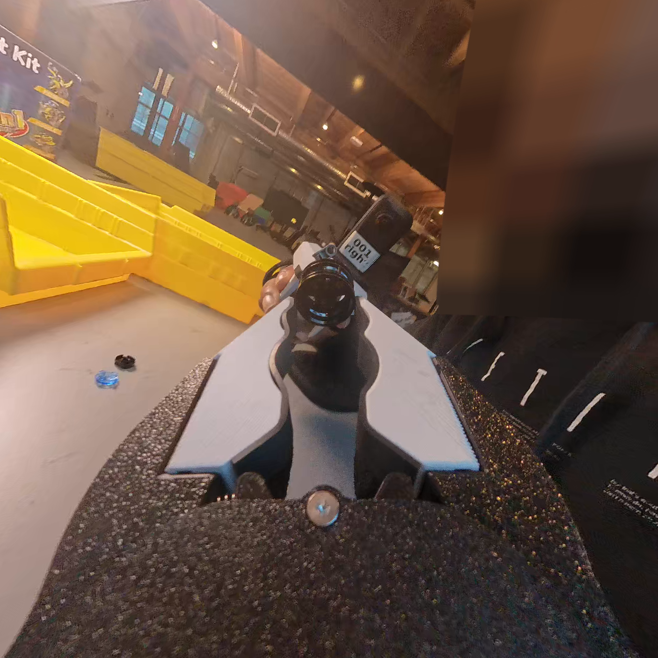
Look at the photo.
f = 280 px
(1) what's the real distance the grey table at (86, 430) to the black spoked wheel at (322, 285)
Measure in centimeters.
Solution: Looks like 19.2 cm.
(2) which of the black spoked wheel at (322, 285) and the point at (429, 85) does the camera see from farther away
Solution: The point at (429, 85) is the farther one.
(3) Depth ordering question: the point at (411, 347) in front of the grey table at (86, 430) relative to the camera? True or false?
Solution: true
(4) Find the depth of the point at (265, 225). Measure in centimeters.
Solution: Estimated at 414.8 cm.
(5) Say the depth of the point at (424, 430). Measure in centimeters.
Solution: Around 7.1 cm.
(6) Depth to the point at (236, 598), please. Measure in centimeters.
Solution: The camera is 4.2 cm from the point at (236, 598).
